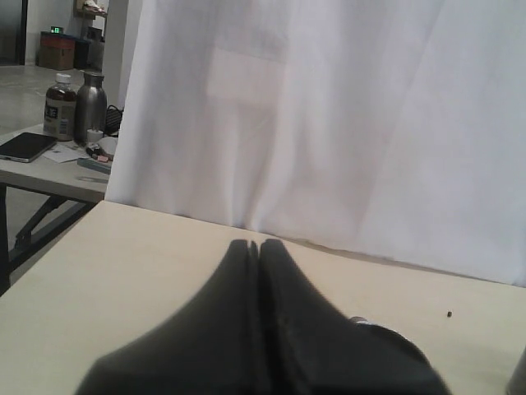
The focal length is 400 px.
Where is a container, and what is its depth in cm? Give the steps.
Pixel: (61, 98)
Endpoints: (57, 138), (62, 74)
Apparent span = sqrt((62 - 57)^2 + (138 - 74)^2) = 64 px
Real span: about 16.2 cm
Depth = focal length * real span / apparent span = 400 * 16.2 / 64 = 101.2 cm
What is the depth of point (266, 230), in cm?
73.5
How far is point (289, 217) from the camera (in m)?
0.726
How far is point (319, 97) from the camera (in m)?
0.663
